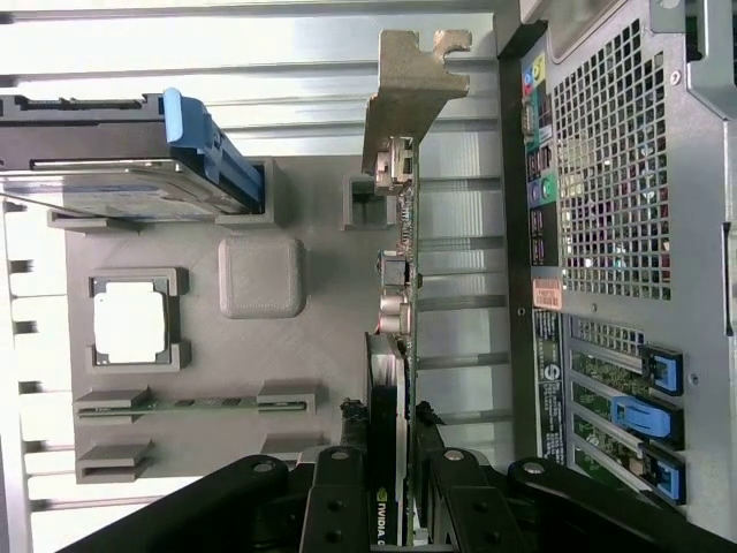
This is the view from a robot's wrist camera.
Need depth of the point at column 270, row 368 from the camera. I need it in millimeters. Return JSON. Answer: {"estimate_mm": 299}
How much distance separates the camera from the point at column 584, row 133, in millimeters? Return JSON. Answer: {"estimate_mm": 225}
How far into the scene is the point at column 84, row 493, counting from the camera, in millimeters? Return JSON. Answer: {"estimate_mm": 303}
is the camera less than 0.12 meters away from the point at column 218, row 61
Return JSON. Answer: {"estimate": false}
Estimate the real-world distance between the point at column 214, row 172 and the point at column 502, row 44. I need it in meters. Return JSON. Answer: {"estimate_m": 0.207}
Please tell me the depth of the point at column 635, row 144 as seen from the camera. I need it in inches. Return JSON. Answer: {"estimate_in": 7.3}
